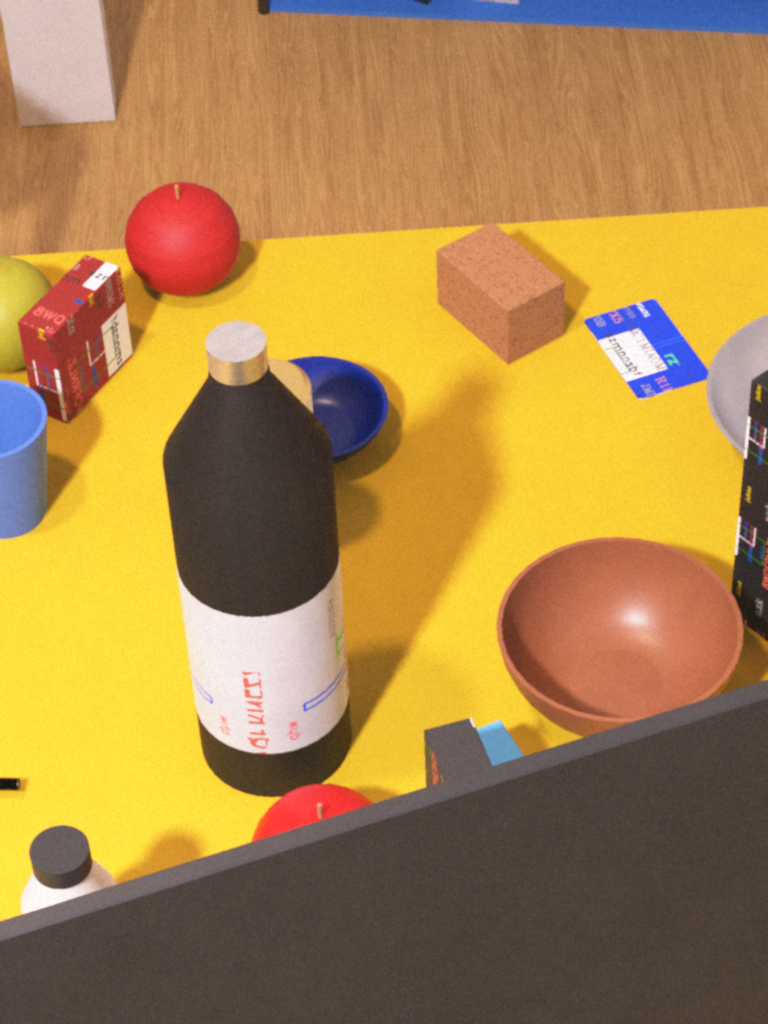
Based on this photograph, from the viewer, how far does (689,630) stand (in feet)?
4.93

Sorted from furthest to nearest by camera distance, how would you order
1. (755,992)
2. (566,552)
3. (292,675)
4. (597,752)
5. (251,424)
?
(566,552), (292,675), (251,424), (755,992), (597,752)

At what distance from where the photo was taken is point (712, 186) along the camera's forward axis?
3.01 m

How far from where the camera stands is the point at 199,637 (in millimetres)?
1374

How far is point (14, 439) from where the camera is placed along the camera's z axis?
1607 millimetres

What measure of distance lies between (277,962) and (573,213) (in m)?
2.14

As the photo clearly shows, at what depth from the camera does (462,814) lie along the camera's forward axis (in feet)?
2.98

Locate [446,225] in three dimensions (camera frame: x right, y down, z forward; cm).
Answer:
(7.3, -33.5, 297.9)

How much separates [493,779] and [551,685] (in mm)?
595

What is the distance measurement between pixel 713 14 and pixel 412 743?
6.447ft

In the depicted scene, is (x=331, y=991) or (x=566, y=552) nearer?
(x=331, y=991)

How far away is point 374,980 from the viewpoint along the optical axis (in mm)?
961

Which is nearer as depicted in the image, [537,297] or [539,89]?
[537,297]

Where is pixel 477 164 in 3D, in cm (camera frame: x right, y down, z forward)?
(11.2, -41.7, 305.6)

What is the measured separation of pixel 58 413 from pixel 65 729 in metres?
0.26

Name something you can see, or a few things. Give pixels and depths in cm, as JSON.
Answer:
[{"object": "card", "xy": [647, 349], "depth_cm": 170.0}, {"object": "box", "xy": [76, 337], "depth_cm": 164.0}]

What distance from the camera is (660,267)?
175.8 cm

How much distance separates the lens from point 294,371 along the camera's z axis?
1501 millimetres
